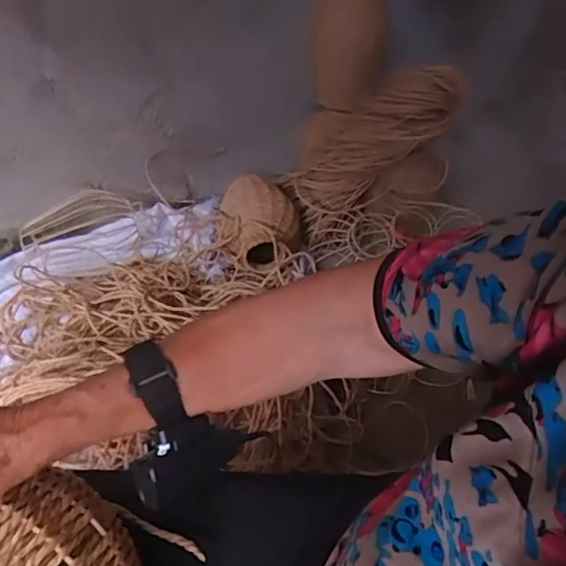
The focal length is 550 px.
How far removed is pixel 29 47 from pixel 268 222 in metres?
0.55

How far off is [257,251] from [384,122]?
374 mm

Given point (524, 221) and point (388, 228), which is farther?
point (388, 228)

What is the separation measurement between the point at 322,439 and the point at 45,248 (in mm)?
790

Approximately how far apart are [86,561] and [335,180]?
39.53 inches

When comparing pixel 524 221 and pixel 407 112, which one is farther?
pixel 407 112

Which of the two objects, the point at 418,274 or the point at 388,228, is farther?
the point at 388,228

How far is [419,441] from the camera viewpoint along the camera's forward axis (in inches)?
37.69

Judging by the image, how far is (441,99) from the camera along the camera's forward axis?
107.7 centimetres

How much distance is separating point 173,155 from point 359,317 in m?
1.12

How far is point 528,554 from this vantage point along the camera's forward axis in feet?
0.76

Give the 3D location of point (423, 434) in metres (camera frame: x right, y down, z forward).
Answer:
(0.247, 0.266, 0.958)

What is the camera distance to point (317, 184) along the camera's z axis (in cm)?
125.1

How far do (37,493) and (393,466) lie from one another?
73.4 cm

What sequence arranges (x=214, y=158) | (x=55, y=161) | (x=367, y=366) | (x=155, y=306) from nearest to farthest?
(x=367, y=366) → (x=155, y=306) → (x=55, y=161) → (x=214, y=158)

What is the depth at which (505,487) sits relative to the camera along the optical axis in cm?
25.6

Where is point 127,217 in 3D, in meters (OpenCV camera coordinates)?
(-0.373, -0.158, 1.307)

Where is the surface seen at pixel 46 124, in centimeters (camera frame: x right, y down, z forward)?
(-48.0, -32.1, 110.9)

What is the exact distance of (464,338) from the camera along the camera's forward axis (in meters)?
0.30

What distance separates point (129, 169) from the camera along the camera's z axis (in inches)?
51.63

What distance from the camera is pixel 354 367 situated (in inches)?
15.17

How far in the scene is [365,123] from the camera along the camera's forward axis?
45.29 inches

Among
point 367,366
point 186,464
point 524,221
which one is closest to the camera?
point 524,221
